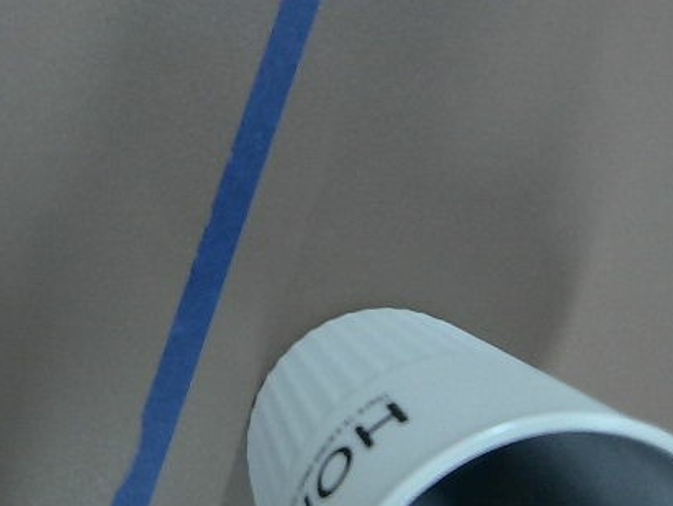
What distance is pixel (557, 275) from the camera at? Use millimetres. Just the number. 229
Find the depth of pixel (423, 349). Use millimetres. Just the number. 177
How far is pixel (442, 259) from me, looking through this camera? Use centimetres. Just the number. 21.9
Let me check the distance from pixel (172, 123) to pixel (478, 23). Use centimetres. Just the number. 9.0
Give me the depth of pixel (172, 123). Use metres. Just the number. 0.196
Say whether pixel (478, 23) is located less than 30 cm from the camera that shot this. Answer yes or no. yes
